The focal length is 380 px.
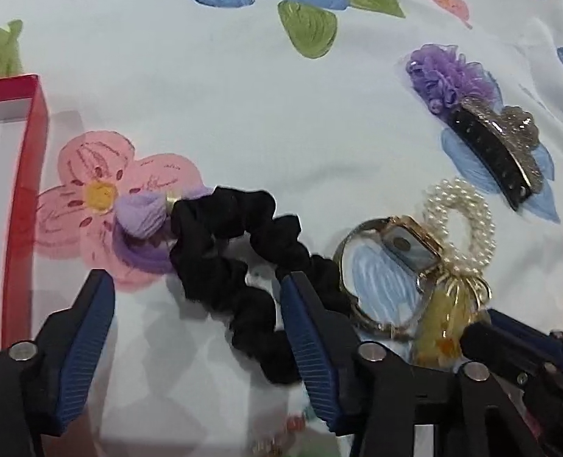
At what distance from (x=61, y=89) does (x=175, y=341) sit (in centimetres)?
14.4

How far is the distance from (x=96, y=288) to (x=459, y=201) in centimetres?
20.9

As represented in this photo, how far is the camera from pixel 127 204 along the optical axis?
14.2 cm

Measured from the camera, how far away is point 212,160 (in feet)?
0.587

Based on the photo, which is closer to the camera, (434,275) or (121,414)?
(121,414)

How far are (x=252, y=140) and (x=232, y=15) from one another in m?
0.106

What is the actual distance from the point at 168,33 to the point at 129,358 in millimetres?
187

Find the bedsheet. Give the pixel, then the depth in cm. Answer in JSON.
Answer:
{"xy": [215, 76], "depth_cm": 20.0}

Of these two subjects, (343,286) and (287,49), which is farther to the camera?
(287,49)

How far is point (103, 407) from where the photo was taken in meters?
0.119

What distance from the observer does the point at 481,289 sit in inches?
7.98

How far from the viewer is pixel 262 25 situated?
23.2cm

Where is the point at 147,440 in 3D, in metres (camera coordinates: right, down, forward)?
(-0.045, 0.082, 0.120)

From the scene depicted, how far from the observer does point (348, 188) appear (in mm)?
199

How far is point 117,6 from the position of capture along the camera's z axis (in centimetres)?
19.8

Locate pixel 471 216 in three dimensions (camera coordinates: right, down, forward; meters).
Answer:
(0.124, -0.004, 0.220)

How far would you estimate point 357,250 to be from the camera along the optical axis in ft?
0.610
